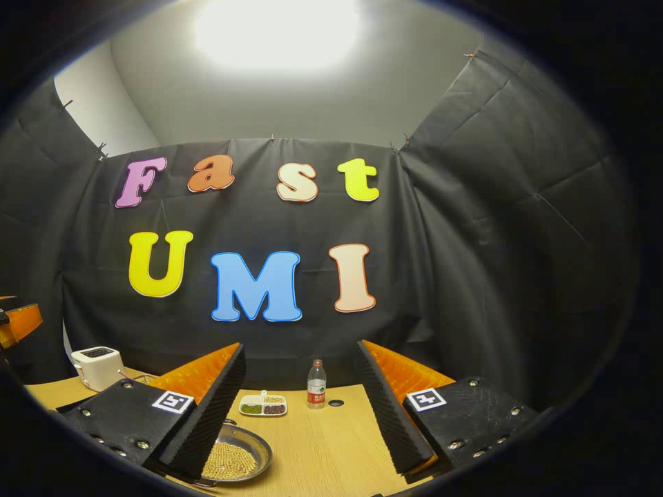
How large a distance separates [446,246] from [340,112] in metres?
2.129

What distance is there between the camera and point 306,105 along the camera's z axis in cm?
191.3

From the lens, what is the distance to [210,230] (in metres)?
0.782

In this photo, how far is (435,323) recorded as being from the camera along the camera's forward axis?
0.752 meters

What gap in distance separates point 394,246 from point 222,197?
2.497ft

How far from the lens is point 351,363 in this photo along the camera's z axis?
0.751 m

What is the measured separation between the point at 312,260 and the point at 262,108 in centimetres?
219.2

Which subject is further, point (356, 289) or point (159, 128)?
point (159, 128)

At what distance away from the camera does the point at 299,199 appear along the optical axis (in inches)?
35.01

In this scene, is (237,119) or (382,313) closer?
(382,313)

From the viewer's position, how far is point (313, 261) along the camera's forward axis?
2.742 feet

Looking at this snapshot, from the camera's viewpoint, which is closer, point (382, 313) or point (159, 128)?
point (382, 313)

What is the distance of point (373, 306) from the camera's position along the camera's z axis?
32.66 inches

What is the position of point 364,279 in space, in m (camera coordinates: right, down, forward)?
(0.133, 0.135, 0.853)

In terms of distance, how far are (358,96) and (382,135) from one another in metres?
0.692

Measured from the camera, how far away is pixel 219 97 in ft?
5.323

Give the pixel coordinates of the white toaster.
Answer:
[96,365]

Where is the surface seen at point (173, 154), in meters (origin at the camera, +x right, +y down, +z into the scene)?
(-0.752, -0.541, 0.792)

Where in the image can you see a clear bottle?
(315,385)
